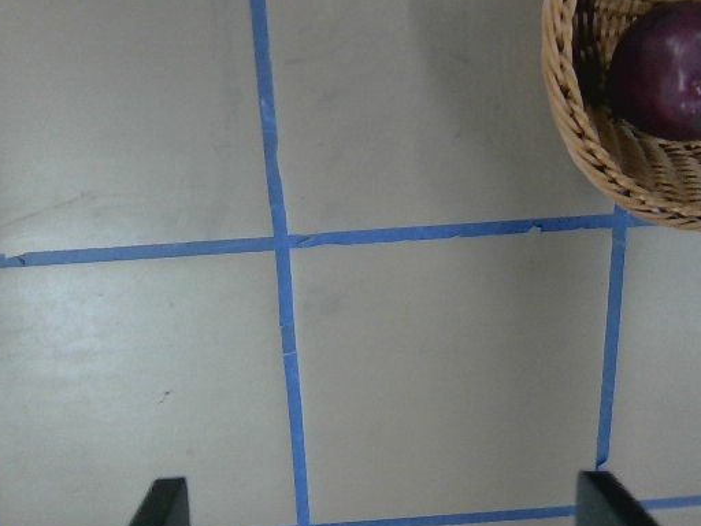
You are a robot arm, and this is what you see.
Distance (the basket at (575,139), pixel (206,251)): 9.6 inches
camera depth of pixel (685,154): 16.4 inches
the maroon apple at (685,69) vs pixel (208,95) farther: pixel (208,95)
